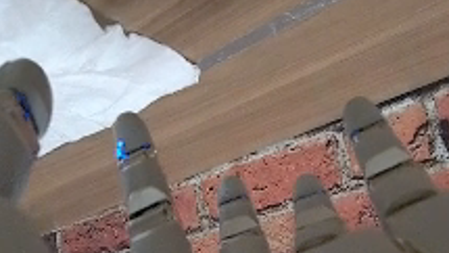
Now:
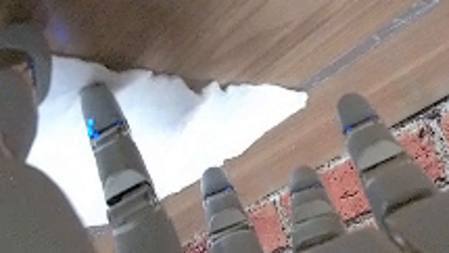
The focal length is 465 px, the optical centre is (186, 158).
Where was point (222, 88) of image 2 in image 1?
[125, 34]
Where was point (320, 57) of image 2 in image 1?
[219, 32]
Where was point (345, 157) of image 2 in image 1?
[263, 154]
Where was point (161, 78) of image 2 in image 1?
out of view
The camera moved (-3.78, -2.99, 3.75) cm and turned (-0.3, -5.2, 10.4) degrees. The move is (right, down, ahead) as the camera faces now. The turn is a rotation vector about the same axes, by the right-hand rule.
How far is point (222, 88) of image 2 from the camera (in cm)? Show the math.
Match in image 1: (125, 34)
Lens distortion: small, but non-square pixels can throw off triangulation
Depth ≈ 23.9 cm
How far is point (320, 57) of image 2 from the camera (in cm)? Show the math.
Match in image 1: (219, 32)
Lens distortion: small, but non-square pixels can throw off triangulation
Depth ≈ 25.5 cm
